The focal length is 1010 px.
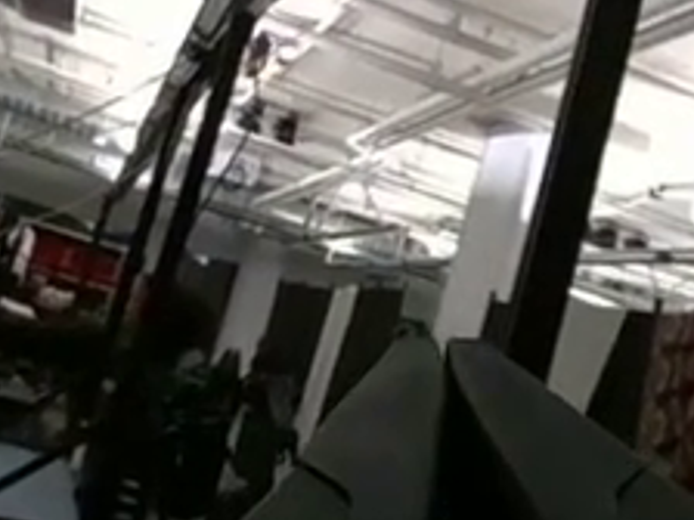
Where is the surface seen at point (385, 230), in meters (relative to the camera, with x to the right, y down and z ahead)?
(0.221, -0.170, 5.684)

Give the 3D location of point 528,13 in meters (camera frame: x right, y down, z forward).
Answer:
(0.813, -1.105, 4.445)

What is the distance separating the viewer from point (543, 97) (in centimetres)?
496.3

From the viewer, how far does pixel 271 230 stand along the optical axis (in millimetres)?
5712

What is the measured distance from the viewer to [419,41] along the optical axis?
16.086 feet

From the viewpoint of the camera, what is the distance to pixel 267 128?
5.660 m

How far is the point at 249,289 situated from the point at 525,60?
6.570ft

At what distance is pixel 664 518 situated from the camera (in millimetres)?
66

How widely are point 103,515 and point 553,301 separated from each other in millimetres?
1501

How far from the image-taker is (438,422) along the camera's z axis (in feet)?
0.272

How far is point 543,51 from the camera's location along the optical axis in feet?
15.313

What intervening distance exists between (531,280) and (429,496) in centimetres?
70.6

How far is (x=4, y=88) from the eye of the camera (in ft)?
18.130

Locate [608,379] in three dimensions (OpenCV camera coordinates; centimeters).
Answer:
(92.7, 42.0, 355.8)

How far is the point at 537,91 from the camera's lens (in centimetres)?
490.4
